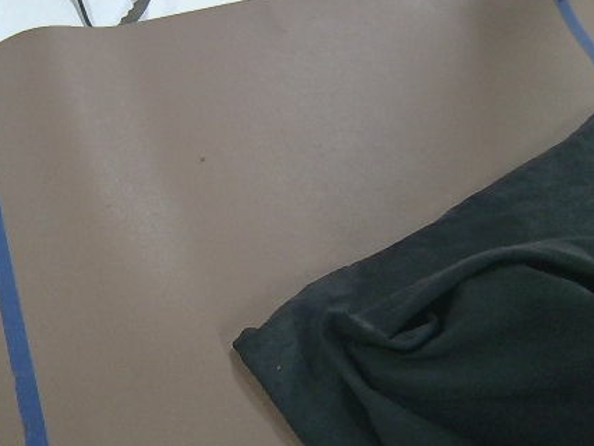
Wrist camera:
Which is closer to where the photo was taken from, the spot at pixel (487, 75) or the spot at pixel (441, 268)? The spot at pixel (441, 268).
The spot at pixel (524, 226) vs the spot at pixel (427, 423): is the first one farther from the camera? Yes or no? Yes.
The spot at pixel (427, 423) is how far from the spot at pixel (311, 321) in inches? 2.9 inches.
